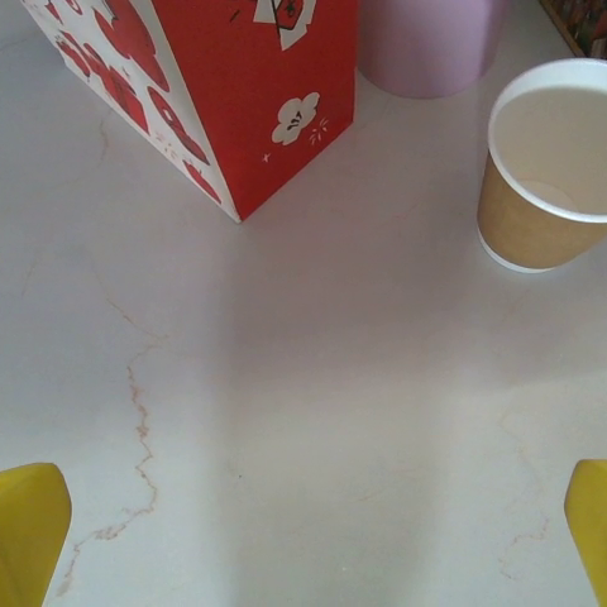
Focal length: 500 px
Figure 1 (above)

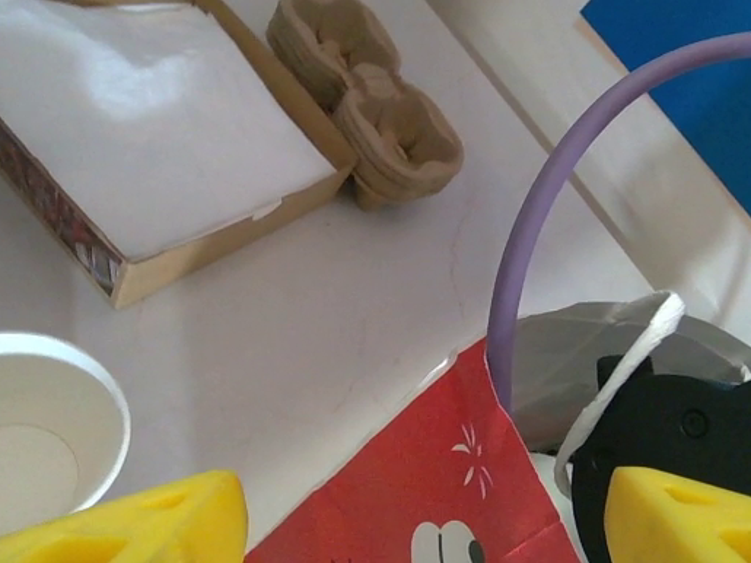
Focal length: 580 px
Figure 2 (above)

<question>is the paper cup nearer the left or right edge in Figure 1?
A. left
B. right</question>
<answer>B.</answer>
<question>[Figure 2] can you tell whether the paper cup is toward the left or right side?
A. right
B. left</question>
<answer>B.</answer>
